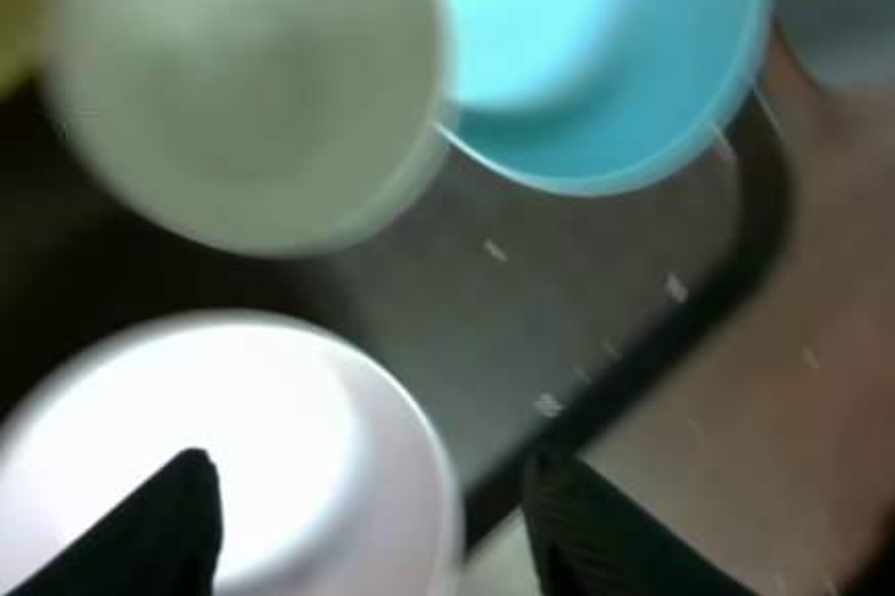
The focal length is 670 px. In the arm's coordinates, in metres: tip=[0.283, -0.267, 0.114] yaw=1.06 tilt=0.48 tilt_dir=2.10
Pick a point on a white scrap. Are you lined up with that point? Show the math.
White scrap: at (676, 287)
Where the gripper would land: (275, 348)
Offset right in the image ≈ 0.148 m
Offset up in the image ≈ 0.012 m
Image right, in the arm's axes = (cos(yaw), sin(yaw)) = (cos(1.06), sin(1.06)) = (0.489, 0.872)
Image up, in the arm's axes = (-sin(yaw), cos(yaw)) = (-0.872, 0.489)
Move = offset right × image right + offset up × image up = 0.148 × (0.489, 0.872) + 0.012 × (-0.872, 0.489) = (0.062, 0.135) m
New position = tip + move = (0.283, -0.267) + (0.062, 0.135) = (0.345, -0.132) m
Distance to move = √(0.062² + 0.135²) = 0.149 m
Lined up (within 0.02 m)? 0.149 ≥ 0.02, so no
